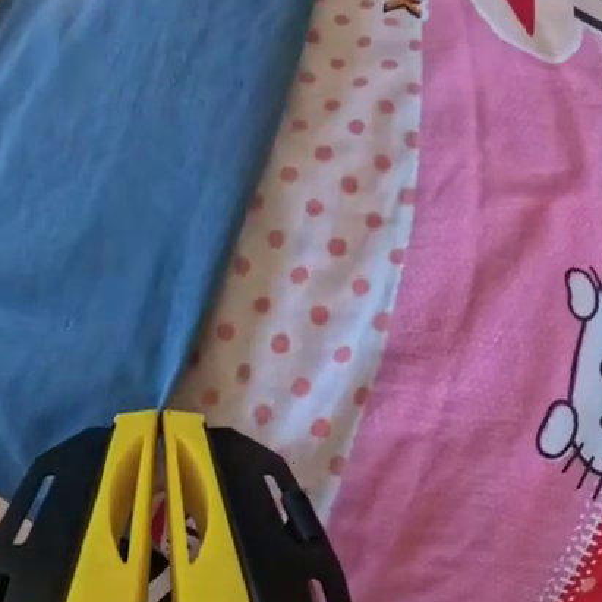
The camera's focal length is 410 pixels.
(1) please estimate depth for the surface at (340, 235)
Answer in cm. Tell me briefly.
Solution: Looking through the camera, the surface at (340, 235) is about 19.4 cm away.
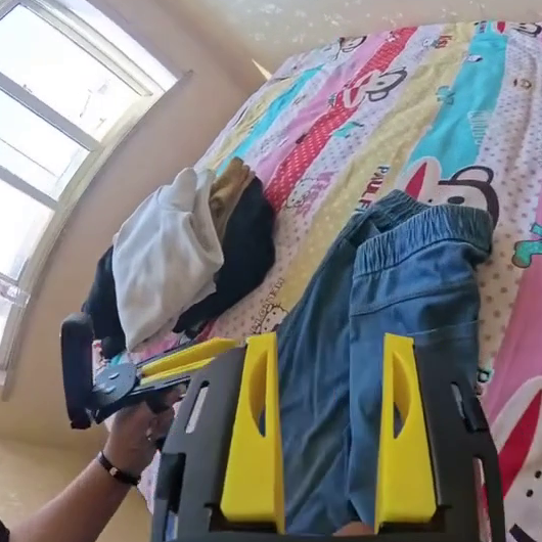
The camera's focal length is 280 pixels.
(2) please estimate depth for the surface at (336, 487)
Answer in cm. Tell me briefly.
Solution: Looking through the camera, the surface at (336, 487) is about 25.0 cm away.
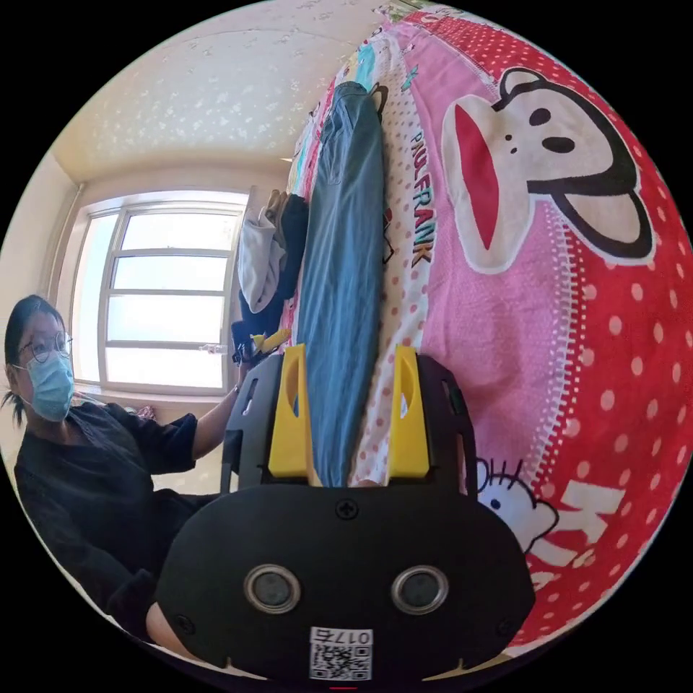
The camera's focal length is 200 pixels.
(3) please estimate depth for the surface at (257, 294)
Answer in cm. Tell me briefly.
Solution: Looking through the camera, the surface at (257, 294) is about 51.6 cm away.
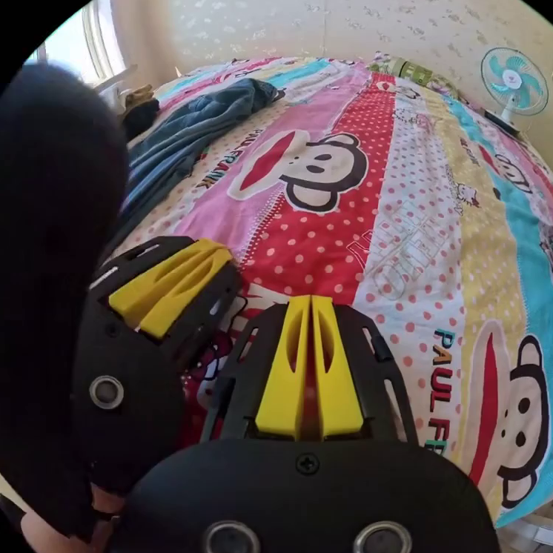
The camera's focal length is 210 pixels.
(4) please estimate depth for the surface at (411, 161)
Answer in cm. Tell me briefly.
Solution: Looking through the camera, the surface at (411, 161) is about 26.2 cm away.
